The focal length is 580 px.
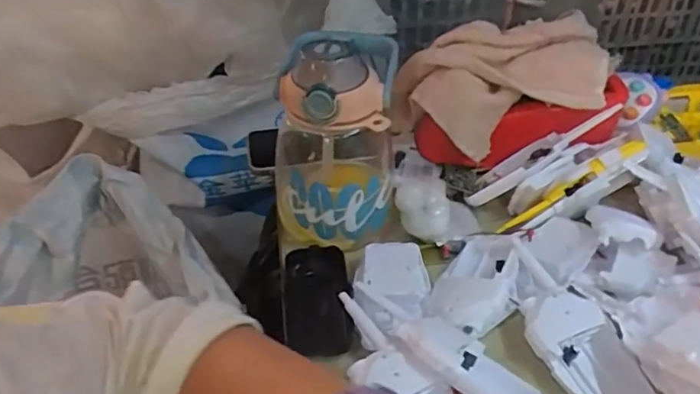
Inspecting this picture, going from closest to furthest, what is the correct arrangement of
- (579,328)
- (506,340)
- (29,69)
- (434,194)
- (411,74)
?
(579,328)
(506,340)
(434,194)
(411,74)
(29,69)

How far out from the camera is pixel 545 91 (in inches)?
21.91

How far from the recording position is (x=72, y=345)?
0.930ft

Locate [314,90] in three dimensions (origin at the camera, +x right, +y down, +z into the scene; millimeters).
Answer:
(-27, -82, 449)

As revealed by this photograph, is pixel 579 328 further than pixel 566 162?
No

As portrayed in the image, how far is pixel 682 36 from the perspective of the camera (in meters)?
1.253

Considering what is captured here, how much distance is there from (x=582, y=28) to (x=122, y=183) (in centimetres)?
51.7

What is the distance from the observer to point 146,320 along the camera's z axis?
30.6cm

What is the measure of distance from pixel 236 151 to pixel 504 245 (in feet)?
1.363

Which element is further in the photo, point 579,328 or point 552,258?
point 552,258

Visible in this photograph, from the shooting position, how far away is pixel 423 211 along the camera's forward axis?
0.518m

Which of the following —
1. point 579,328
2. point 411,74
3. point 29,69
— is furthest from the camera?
point 29,69

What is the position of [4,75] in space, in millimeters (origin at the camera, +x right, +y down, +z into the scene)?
(-420, -148, 719)

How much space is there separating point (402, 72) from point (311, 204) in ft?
0.606

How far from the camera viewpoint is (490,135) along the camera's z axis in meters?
0.562

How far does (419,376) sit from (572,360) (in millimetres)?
114

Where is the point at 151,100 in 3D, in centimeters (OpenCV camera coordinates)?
(-24.2, -11.8, 71.6)

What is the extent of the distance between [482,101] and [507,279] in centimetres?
17.6

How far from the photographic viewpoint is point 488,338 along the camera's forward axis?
17.59 inches

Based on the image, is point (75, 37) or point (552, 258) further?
point (75, 37)

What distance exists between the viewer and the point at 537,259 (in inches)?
18.98

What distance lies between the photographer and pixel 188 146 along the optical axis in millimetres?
761

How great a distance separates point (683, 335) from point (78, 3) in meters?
0.755
